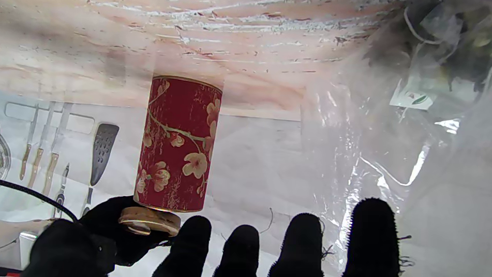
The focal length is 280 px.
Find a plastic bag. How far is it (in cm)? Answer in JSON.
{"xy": [432, 93], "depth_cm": 14.0}
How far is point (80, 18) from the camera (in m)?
0.23
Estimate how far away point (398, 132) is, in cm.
15.7
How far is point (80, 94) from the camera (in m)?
0.63
